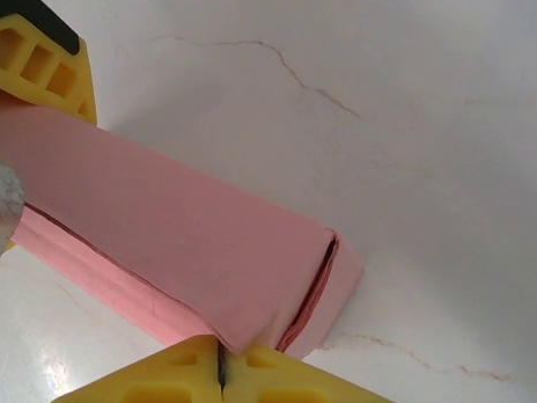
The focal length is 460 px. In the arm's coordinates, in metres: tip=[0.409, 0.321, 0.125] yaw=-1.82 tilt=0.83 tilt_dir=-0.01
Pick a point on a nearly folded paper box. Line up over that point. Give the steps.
Nearly folded paper box: pixel (188, 244)
Where the gripper would land: (285, 356)
Error right in the picture: about -0.006 m
Error up in the picture: about 0.023 m
Picture right, in the arm's axes = (cos(yaw), sin(yaw)) = (cos(-1.82), sin(-1.82)) = (-0.247, -0.969)
Picture up, in the arm's axes = (-sin(yaw), cos(yaw)) = (0.969, -0.247)
Move = error right * picture right + error up * picture up = -0.006 * (-0.247, -0.969) + 0.023 * (0.969, -0.247) = (0.024, 0.000) m
New position = tip + move = (0.409, 0.321) + (0.024, 0.000) = (0.433, 0.321) m
Length of the move = sqrt(0.024^2 + 0.000^2) = 0.024 m
Lined up before the move (within 0.02 m)? 0.024 >= 0.02, so no
